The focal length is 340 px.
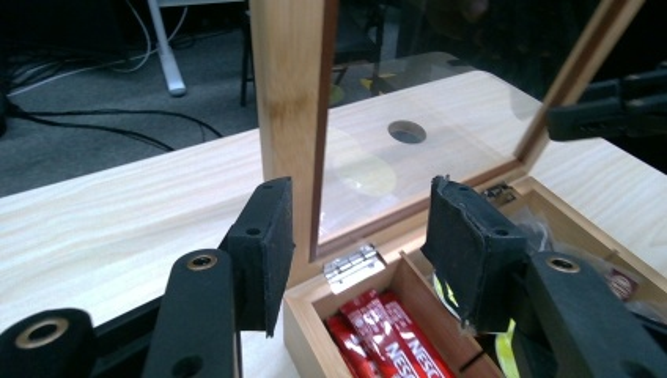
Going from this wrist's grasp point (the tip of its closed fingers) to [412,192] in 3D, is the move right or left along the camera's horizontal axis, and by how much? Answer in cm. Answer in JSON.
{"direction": "right", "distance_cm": 4.2}

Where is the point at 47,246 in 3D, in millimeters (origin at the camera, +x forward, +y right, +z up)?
(281, -237, -48)

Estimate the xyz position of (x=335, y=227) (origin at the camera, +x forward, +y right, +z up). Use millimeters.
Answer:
(195, 1, -22)

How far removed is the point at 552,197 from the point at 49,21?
189.9 cm

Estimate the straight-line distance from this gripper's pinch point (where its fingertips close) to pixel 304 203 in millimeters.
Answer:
46

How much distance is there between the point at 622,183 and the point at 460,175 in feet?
0.99

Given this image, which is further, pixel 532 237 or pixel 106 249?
pixel 106 249

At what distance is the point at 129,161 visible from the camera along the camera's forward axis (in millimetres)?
1237

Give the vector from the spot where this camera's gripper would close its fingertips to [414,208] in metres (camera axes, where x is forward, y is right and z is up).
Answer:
(0.110, 0.043, -0.005)

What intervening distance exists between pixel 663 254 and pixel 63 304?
0.53m

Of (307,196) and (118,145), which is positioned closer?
(307,196)

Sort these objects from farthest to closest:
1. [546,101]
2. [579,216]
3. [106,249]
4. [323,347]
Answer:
[106,249] > [579,216] > [546,101] > [323,347]

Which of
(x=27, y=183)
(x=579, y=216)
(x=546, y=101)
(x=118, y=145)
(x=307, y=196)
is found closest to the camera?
(x=307, y=196)

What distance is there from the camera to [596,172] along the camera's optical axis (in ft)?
1.36

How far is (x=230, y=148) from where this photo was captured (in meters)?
0.39

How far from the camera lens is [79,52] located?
159.1 centimetres

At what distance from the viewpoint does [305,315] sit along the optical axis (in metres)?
0.19

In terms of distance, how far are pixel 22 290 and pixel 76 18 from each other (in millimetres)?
1588

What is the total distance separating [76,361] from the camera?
52 mm

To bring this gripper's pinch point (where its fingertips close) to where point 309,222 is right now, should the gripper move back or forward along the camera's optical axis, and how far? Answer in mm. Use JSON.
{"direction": "forward", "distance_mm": 50}

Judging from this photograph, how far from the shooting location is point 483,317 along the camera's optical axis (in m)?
0.08

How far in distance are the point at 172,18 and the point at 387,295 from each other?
1984mm

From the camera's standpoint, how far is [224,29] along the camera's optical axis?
6.859 ft

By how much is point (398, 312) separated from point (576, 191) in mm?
300

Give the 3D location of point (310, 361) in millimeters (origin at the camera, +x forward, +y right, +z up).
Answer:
(188, -13, -95)

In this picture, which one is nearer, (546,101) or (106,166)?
(546,101)

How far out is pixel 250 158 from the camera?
14.90 inches
